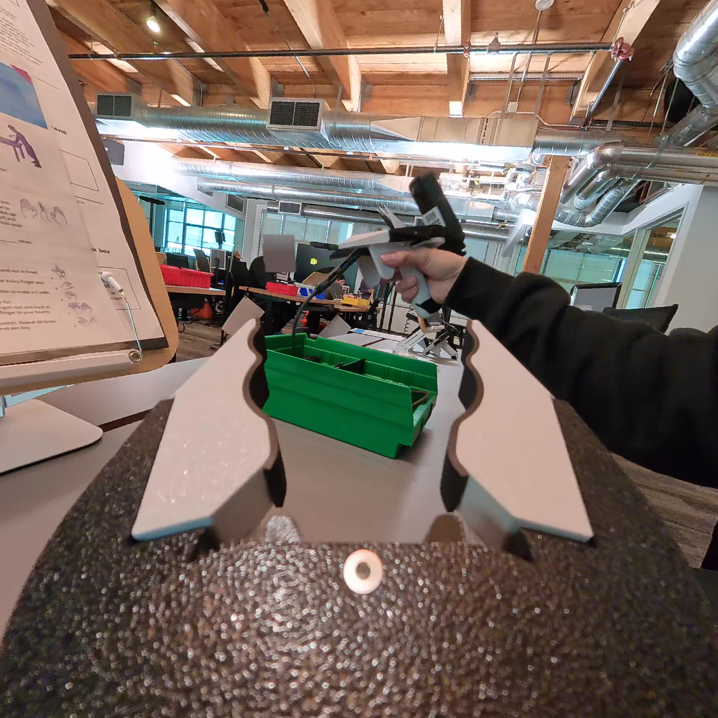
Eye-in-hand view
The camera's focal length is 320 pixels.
Which object lies further away from the lens, the bin at (348, 400) or pixel (695, 71)?
pixel (695, 71)
closer one? pixel (581, 461) / pixel (152, 340)
pixel (581, 461)
When you look at this photo, can you tell me which of the two, pixel (322, 145) or pixel (643, 476), is positioned farther away from the camera that took it?
pixel (322, 145)
When you look at this photo, can you tell me which of the two, pixel (674, 195) or pixel (569, 37), is positioned farther away from the camera that took it?
pixel (674, 195)
What distance separates the bin at (348, 400) from pixel (581, 461)?
0.36 m
